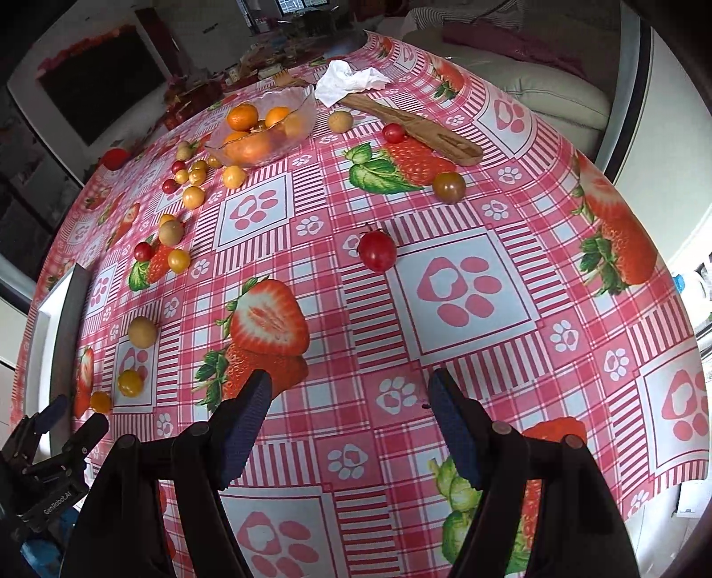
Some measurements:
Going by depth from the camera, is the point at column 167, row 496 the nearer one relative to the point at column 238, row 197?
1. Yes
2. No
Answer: 1
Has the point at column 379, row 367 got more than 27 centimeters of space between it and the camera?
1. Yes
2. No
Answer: 2
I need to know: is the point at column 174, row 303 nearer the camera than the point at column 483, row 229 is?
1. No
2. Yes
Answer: 1
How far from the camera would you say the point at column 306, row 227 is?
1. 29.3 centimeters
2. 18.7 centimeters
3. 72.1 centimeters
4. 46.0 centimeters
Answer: 2
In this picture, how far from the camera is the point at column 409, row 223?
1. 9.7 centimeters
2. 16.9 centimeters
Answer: 2
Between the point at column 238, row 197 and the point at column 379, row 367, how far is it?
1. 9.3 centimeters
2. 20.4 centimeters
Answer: 2
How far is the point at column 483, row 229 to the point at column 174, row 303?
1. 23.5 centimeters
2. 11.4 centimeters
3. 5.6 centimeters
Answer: 1
